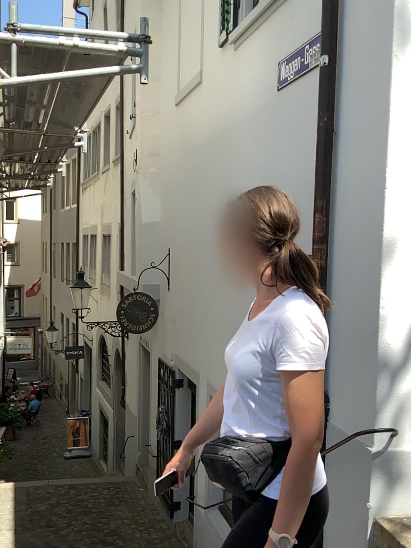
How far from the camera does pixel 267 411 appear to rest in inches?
59.5

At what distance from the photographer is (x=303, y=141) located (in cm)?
435

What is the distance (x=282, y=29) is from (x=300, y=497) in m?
3.85

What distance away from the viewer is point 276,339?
4.84 feet

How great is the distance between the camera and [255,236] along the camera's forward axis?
5.14 feet

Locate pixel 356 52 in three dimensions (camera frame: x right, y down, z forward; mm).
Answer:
(861, -1260, 3643)

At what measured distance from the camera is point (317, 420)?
1424 millimetres

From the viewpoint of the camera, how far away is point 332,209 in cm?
384

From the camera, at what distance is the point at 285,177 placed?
4463mm

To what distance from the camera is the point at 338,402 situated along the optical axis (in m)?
3.82

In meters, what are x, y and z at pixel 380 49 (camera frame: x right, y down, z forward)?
(0.93, -1.20, 3.41)

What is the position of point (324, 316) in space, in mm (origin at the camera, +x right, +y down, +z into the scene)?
(273, 98, 1452)

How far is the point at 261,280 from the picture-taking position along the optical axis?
1614 mm
